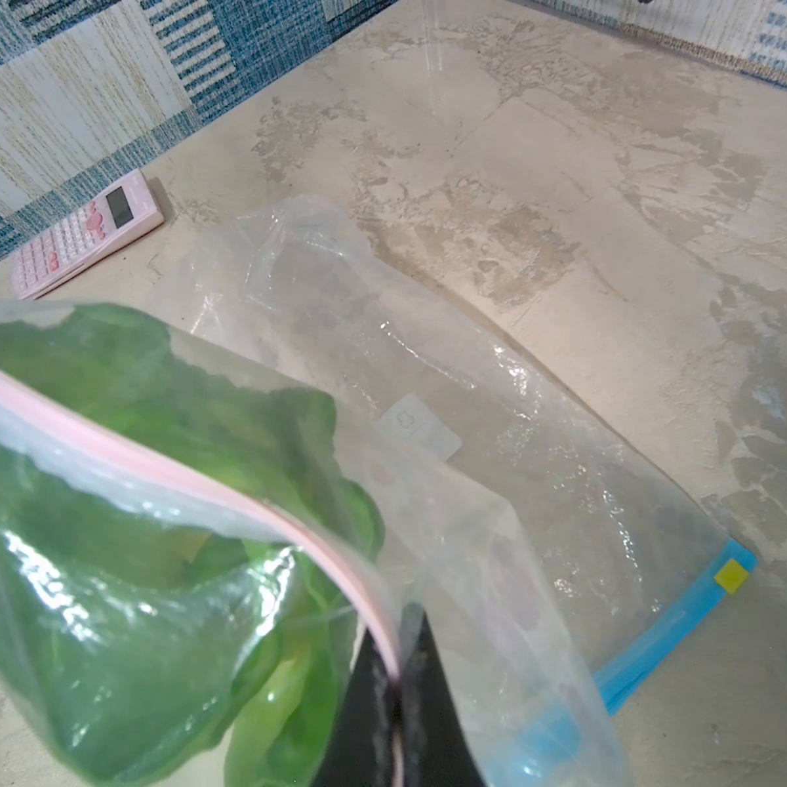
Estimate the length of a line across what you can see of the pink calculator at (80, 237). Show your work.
True span ≈ 15.6 cm
Edge pixels: (11, 280), (151, 194)
Span in pixels = √((151 - 11)² + (280 - 194)²) = 164 px
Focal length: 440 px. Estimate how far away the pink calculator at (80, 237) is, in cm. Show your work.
Depth = focal length · true span / span in pixels = 440 · 15.6 / 164 = 41.9 cm
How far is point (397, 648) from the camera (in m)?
0.079
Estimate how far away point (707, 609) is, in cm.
21.4
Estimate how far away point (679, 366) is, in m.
0.273
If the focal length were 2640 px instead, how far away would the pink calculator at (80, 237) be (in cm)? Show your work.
Depth = focal length · true span / span in pixels = 2640 · 15.6 / 164 = 251.1 cm
